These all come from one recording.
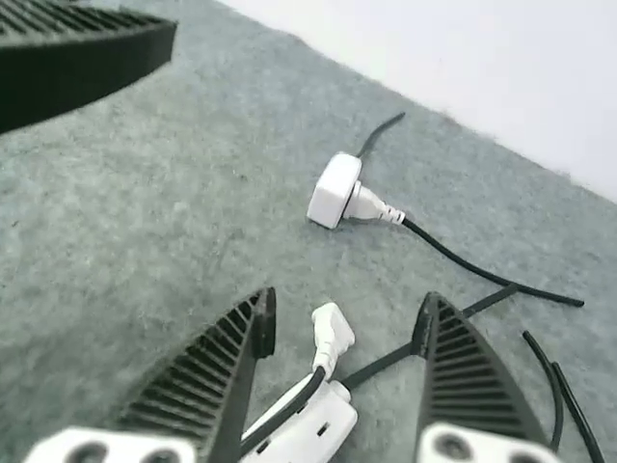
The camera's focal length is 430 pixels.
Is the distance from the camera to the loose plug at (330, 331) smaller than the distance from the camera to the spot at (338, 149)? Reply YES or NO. YES
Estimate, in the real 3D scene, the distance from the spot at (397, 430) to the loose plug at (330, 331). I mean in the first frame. 5.3 cm
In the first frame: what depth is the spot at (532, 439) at 7.7 cm
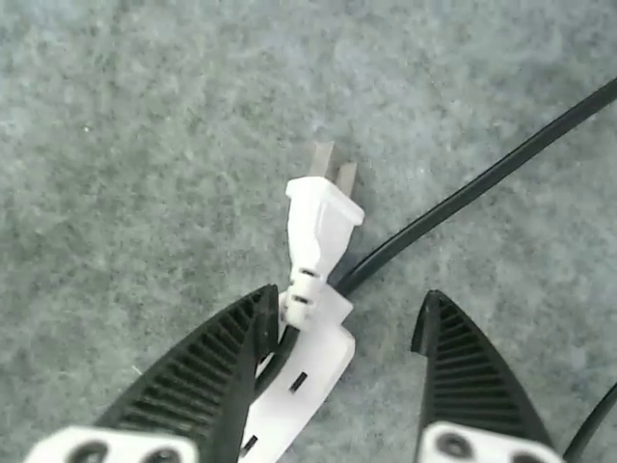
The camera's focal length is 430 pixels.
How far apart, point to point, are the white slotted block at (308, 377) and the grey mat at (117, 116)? 9.6 cm
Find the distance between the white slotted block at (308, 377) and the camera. 12.3 cm
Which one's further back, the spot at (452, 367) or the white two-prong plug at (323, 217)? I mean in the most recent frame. the white two-prong plug at (323, 217)
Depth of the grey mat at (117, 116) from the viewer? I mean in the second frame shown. 13.2 cm
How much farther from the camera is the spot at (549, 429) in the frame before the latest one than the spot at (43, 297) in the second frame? 7.8 cm
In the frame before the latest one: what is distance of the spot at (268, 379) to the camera 20.0 cm
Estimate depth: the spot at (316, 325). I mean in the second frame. 12.4 cm
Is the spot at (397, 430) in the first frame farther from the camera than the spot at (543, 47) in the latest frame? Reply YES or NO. YES
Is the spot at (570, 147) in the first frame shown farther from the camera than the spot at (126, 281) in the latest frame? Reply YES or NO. YES
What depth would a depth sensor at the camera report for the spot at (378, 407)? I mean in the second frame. 14.3 cm
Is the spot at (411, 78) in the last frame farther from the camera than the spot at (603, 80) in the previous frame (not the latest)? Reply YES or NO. NO
